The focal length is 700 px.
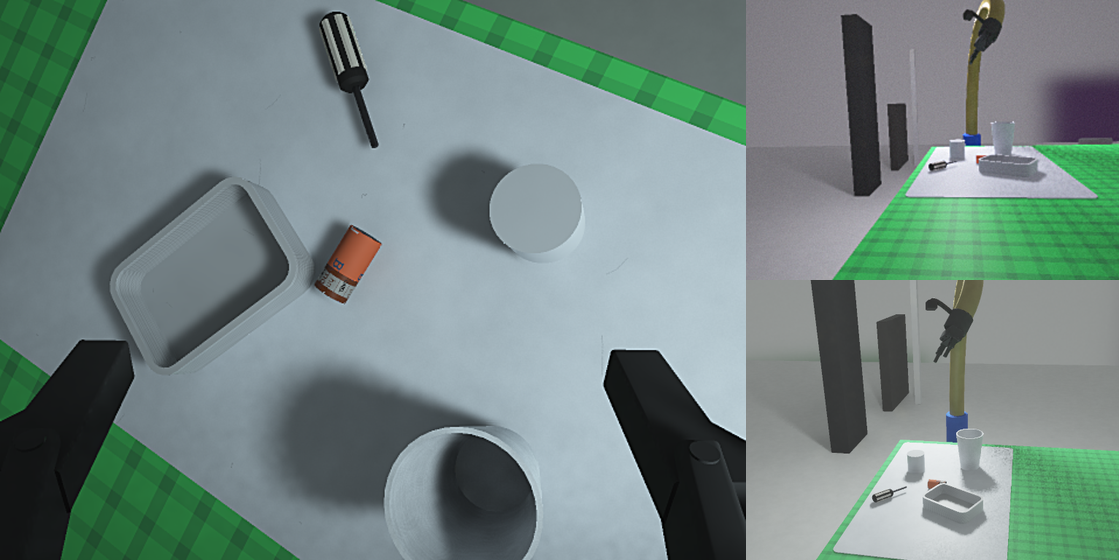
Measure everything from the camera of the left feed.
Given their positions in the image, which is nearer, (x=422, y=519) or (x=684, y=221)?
(x=422, y=519)

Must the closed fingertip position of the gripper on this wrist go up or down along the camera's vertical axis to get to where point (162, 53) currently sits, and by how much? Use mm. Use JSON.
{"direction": "up", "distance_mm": 202}

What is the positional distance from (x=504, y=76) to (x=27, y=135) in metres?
0.419

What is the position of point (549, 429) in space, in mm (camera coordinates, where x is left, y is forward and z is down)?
(-114, 454, 97)

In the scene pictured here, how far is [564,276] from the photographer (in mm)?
458

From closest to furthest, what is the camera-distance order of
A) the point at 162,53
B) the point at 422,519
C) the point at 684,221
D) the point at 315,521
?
the point at 422,519
the point at 684,221
the point at 315,521
the point at 162,53

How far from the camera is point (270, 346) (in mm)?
523

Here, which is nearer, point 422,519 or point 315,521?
point 422,519

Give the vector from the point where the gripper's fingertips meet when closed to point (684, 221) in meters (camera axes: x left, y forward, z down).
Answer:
(-0.196, 0.297, -0.054)

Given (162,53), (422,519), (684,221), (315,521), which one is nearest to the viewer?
(422,519)

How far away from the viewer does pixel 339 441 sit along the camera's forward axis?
50.0 centimetres

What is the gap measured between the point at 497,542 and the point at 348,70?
32.5 cm

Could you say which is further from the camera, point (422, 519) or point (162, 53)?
point (162, 53)

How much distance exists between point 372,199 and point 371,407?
0.149 meters

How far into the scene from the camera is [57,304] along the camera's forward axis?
591mm

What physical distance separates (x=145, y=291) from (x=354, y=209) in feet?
0.604

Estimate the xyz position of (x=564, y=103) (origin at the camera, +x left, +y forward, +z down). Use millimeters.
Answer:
(-128, 467, -118)

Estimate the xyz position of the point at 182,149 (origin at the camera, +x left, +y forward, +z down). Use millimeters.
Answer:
(153, 562, -104)

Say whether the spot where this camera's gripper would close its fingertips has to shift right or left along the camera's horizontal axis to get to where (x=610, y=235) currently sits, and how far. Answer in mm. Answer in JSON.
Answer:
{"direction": "right", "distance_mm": 154}

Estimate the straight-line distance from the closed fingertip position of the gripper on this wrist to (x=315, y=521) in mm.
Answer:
395

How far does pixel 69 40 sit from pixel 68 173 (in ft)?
0.394

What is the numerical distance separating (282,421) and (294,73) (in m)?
0.263

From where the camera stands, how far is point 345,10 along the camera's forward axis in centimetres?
52.5

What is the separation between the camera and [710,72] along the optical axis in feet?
3.350

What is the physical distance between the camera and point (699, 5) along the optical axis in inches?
40.69

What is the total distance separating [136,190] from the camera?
57.4cm

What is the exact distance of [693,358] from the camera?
430 mm
